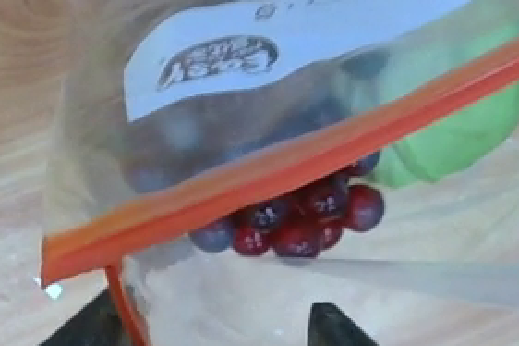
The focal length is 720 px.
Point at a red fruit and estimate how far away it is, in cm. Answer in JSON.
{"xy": [364, 213], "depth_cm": 27.9}
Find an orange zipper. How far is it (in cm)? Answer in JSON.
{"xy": [150, 219], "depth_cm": 11.5}
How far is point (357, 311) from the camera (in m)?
0.38
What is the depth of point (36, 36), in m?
0.33
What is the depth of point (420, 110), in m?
0.11
